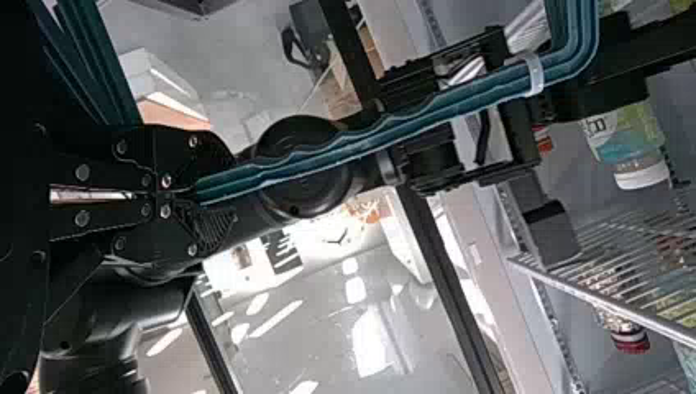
Tell me how far into the scene point 361,53 sits, measured from the camera. (in metres) -> About 1.22 m.
How far is point 343,15 from where the picture was taken, in metres? -> About 1.23 m.
How far is point 343,15 to point 361,53, in metres? -> About 0.15 m.
